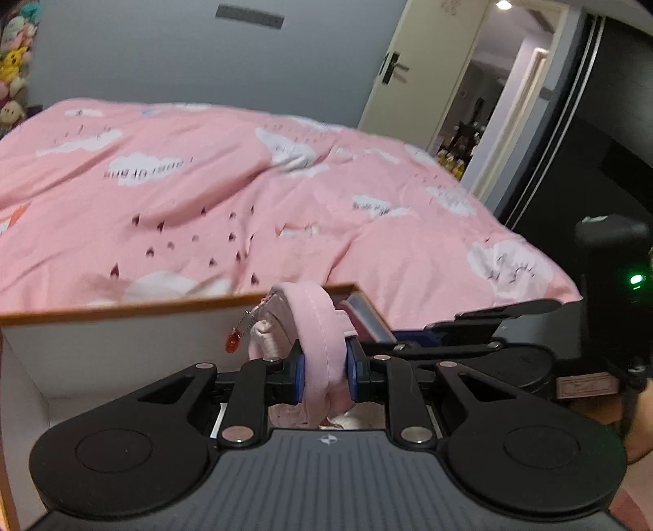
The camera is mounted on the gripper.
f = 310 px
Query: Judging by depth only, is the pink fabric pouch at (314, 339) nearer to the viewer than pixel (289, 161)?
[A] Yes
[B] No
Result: A
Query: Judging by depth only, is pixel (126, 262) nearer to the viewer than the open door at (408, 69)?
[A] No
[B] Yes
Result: B
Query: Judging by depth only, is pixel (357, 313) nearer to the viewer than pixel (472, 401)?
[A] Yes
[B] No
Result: B
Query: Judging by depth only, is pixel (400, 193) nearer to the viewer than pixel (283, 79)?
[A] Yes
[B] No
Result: A
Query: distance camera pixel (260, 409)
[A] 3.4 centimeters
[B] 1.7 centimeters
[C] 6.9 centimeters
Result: C
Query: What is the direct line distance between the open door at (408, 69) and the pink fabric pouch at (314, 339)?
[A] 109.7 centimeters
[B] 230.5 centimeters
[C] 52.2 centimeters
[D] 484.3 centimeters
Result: B
